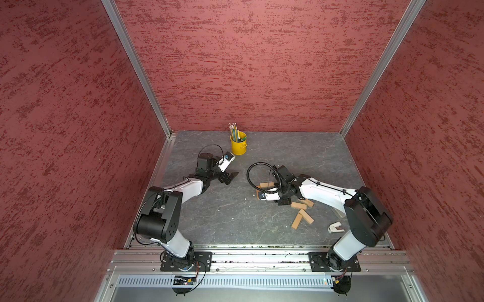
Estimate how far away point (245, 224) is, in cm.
85.6
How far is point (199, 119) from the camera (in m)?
1.188
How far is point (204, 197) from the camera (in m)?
0.943
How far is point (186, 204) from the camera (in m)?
0.915
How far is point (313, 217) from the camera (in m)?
0.880
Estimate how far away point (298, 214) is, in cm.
87.3
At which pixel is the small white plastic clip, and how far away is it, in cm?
(333, 227), 82.7 cm
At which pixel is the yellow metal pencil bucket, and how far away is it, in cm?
(239, 148), 106.9 cm
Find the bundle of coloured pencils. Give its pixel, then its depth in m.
(235, 133), 1.043 m
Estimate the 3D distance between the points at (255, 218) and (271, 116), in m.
0.626
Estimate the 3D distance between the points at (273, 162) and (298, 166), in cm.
14.6
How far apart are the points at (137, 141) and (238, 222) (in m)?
0.652
